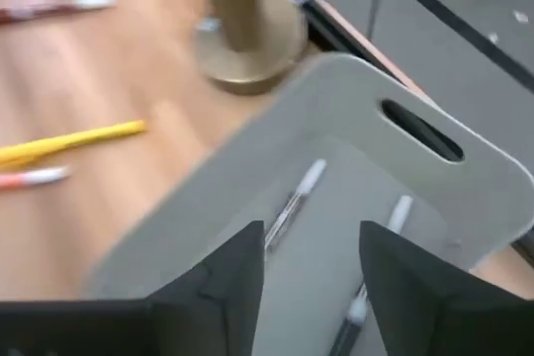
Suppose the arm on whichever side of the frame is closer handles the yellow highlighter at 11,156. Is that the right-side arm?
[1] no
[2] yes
[1] no
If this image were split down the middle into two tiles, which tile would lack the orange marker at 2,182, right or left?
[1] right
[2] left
[1] right
